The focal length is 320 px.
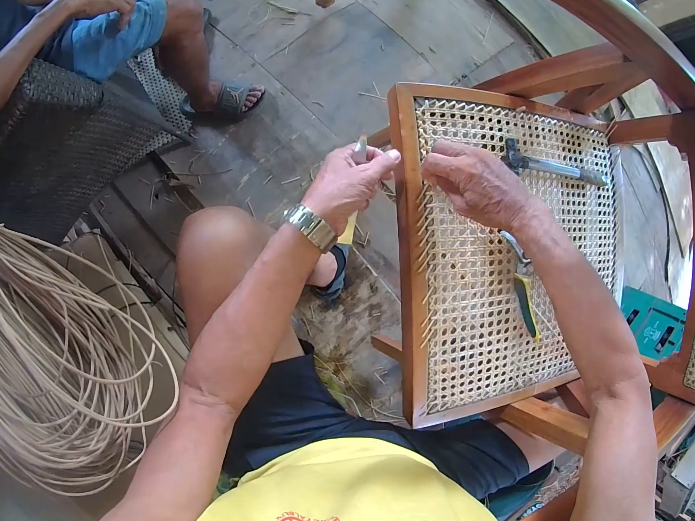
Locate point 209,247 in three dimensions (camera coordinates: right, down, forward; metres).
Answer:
(-0.153, -0.015, 0.329)

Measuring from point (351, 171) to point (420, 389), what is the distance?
0.313m

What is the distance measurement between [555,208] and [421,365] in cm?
32.6

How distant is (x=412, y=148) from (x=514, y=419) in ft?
1.535

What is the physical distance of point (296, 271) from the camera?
321 mm

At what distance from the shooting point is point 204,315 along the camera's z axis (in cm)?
33.9

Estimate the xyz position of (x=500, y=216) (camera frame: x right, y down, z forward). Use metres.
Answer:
(0.165, -0.049, 0.312)

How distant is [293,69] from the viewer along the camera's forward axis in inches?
30.45

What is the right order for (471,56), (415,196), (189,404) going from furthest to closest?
(471,56) → (415,196) → (189,404)

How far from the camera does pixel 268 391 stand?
0.427 metres

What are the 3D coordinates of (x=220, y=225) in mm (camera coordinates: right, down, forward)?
(-143, -41, 337)

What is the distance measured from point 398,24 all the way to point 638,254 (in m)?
1.305

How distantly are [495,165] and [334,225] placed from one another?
0.190 meters

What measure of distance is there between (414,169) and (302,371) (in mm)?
322

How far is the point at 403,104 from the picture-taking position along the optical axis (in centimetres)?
38.3

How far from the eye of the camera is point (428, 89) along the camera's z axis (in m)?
0.382

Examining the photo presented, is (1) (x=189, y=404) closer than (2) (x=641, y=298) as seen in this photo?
Yes

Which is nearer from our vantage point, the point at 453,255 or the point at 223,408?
the point at 223,408

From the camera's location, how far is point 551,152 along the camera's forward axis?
412 mm

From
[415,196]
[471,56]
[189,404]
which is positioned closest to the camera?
[189,404]

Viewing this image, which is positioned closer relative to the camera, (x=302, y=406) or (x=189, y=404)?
(x=189, y=404)

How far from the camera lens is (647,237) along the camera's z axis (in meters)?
0.945

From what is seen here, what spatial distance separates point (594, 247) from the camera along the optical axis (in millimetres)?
443
